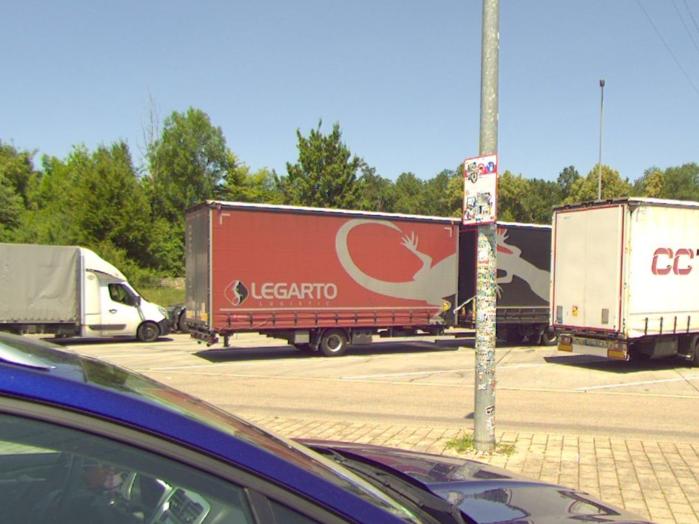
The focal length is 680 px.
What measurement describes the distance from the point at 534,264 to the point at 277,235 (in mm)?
9128

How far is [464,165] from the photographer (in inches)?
261

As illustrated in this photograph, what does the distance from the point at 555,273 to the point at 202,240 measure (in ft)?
30.1

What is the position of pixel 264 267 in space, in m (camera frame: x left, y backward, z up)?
(2.24, -18.29, -0.17)

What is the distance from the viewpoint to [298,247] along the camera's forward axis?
18739 mm

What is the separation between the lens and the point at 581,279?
16.5m

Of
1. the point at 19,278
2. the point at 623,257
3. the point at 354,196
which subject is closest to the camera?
the point at 623,257

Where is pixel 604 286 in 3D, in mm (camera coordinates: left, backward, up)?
(-6124, -15838, -570)

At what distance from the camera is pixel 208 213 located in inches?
696

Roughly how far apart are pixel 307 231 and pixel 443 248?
453cm

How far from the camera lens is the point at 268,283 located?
60.1 feet

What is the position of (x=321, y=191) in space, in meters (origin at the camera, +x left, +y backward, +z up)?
(1.82, -46.88, 4.53)

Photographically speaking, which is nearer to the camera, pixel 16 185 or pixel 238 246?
pixel 238 246

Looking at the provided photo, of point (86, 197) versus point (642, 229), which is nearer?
point (642, 229)

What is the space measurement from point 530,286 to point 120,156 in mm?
32920

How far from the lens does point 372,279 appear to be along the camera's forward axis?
19.7 metres

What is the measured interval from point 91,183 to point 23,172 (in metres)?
10.9

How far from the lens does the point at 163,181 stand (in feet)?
139

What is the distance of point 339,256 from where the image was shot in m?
19.3

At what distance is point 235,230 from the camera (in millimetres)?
17973

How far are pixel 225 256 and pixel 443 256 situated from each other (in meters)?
6.80

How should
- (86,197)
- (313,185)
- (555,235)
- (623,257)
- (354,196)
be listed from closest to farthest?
1. (623,257)
2. (555,235)
3. (86,197)
4. (313,185)
5. (354,196)

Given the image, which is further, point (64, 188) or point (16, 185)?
point (16, 185)
